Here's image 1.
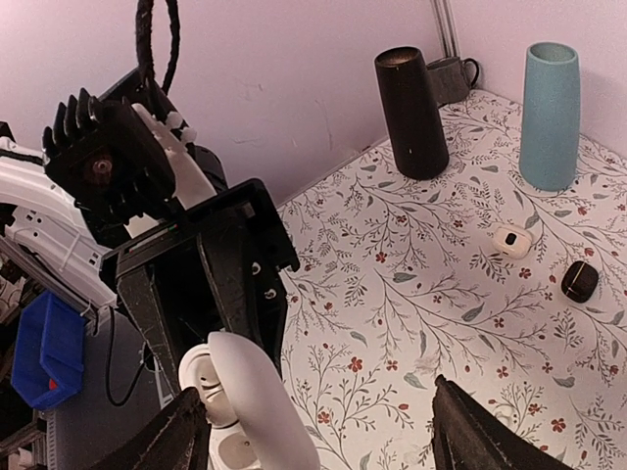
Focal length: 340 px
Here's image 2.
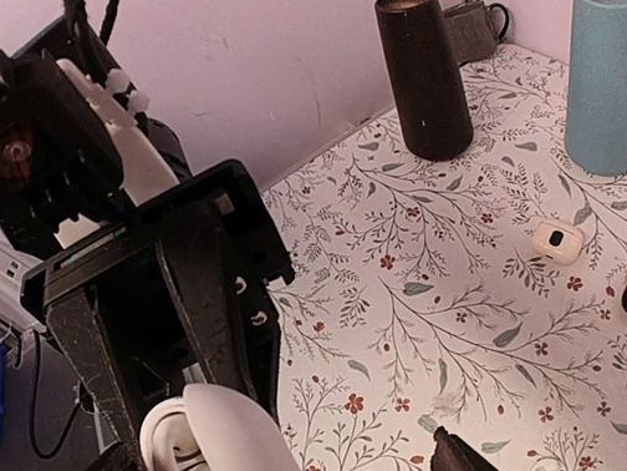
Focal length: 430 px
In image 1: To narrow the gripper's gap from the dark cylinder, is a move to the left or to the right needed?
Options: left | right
right
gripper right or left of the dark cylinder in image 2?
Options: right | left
left
